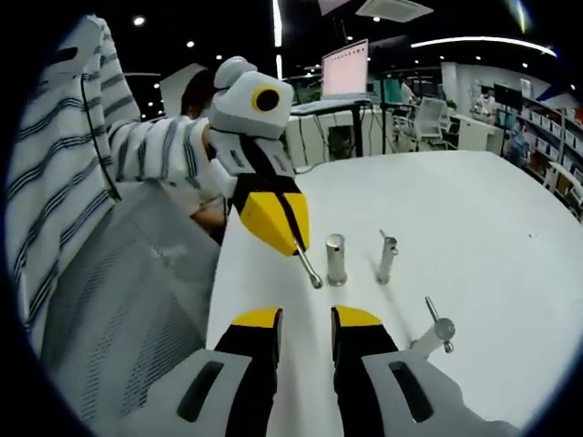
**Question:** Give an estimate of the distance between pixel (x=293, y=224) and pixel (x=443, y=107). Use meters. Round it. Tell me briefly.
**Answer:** The distance of pixel (x=293, y=224) from pixel (x=443, y=107) is about 2.60 meters.

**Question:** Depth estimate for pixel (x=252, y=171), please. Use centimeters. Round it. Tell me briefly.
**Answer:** The distance from the camera to pixel (x=252, y=171) is 14 centimeters.

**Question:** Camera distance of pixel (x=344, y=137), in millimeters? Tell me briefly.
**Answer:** From where the picture was taken, pixel (x=344, y=137) is about 2312 millimeters away.

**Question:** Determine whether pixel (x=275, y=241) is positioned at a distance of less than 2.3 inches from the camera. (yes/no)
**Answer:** no

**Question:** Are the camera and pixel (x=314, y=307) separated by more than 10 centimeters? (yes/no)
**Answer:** yes

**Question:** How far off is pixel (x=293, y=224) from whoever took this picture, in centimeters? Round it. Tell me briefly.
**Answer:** Along the camera's viewing axis, pixel (x=293, y=224) is 14 centimeters out.

